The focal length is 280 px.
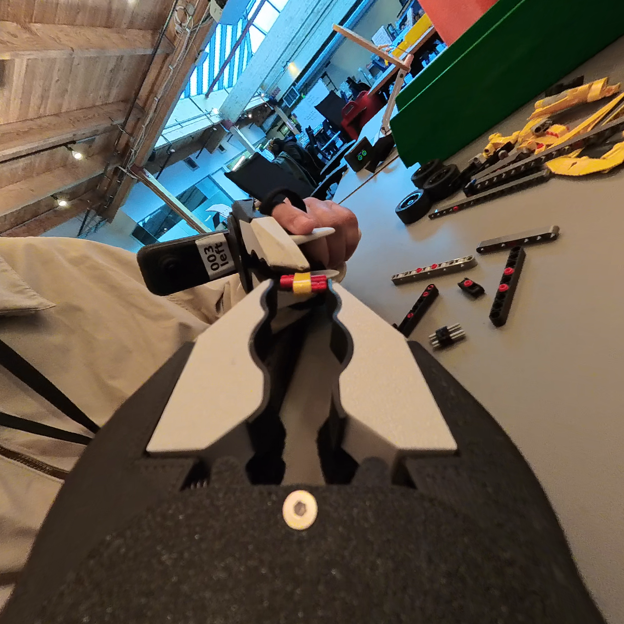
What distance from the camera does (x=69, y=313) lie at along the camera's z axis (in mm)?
330

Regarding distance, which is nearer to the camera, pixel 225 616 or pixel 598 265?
pixel 225 616

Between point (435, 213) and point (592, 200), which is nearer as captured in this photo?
point (592, 200)

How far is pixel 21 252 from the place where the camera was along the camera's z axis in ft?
1.085

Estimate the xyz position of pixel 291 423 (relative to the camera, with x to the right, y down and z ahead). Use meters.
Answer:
(-0.020, 0.108, 0.276)

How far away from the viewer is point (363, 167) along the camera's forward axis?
2.823ft

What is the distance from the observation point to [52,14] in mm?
2864

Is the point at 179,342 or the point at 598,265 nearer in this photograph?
the point at 598,265

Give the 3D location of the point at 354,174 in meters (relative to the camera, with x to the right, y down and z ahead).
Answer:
(0.127, -0.424, 0.883)

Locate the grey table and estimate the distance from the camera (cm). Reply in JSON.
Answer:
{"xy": [517, 415], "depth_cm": 15.1}

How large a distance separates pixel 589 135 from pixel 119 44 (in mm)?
5245

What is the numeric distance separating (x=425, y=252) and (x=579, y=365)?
0.193m

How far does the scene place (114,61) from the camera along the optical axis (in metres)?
3.800

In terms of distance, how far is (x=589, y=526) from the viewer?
0.360 feet

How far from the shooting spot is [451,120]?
1.343 feet

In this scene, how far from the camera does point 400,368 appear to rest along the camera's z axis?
0.084 m

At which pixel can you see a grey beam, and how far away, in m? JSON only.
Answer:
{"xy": [434, 269], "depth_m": 0.271}

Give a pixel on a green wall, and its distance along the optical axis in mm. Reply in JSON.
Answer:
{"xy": [517, 66], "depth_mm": 359}

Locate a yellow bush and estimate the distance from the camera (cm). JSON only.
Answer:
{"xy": [302, 283], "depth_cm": 14.2}

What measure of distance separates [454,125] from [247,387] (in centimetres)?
49.4

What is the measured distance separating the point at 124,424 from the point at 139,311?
35.8 centimetres
